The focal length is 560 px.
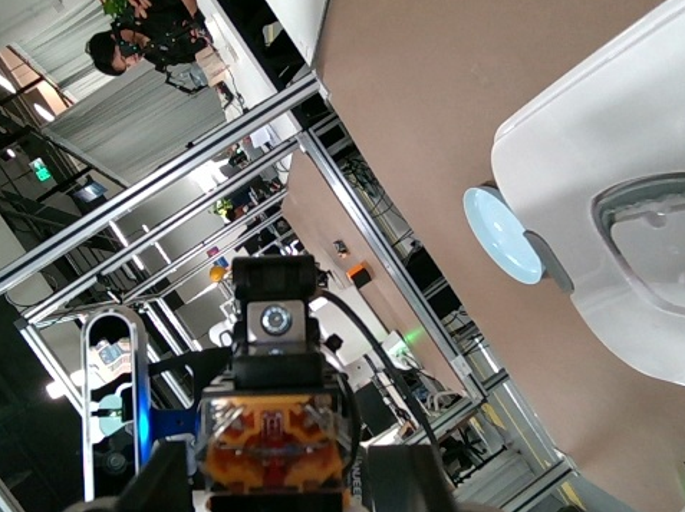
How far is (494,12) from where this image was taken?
0.615 meters

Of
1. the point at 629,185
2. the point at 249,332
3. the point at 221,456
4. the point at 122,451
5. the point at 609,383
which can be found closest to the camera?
the point at 221,456

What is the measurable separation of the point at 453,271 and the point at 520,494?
572 millimetres

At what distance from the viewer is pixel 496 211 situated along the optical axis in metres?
0.898

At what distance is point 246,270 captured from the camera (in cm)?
17.4

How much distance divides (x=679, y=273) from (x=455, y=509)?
289mm

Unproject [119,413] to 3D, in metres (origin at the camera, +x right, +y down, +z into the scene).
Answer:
(-0.106, 0.076, 0.262)

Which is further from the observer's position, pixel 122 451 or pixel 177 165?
pixel 177 165

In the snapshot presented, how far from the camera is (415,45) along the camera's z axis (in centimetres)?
82.1

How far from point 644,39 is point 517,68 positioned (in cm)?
39.2

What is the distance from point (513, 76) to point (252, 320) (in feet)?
1.931

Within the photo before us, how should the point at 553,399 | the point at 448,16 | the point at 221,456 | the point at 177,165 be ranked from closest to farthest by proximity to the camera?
the point at 221,456 < the point at 448,16 < the point at 553,399 < the point at 177,165

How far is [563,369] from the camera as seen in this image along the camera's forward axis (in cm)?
105.9

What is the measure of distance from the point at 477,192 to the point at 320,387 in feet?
2.665

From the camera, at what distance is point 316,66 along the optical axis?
4.425ft

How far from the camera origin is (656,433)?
2.833ft

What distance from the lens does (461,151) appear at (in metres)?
0.902

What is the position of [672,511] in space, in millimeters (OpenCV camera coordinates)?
(592, 458, 982)

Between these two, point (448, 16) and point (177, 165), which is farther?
point (177, 165)

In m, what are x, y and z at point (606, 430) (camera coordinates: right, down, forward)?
(0.500, 0.332, 1.044)

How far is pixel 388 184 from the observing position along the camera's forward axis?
1397 millimetres

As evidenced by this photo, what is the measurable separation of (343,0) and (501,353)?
0.882 m
